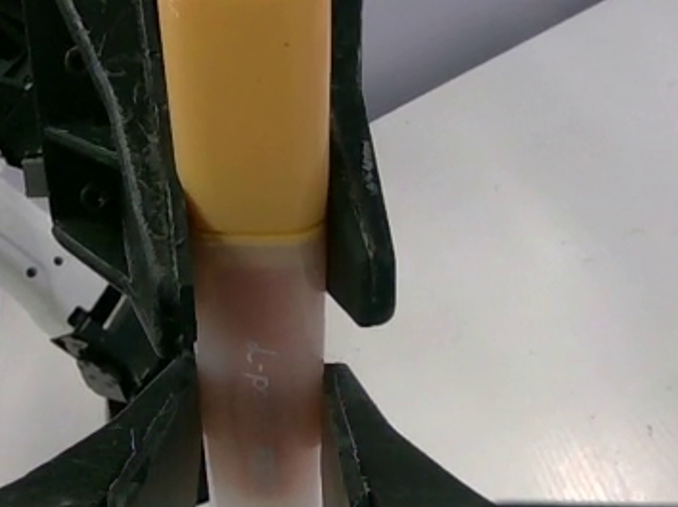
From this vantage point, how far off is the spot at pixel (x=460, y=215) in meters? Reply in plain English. Depth: 0.644 metres.
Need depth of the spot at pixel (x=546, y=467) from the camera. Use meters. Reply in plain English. 0.466 metres, roughly.
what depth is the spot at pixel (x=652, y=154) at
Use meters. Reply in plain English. I'd say 0.605 metres.
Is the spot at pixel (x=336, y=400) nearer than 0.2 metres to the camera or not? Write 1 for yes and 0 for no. 1
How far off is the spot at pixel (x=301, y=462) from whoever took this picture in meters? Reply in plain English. Somewhere near 0.146 metres.
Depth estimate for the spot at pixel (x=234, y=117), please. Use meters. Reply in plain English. 0.108 metres.
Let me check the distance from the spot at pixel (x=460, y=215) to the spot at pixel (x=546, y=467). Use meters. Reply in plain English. It's about 0.244 metres.
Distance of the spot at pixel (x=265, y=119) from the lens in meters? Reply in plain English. 0.109 metres.
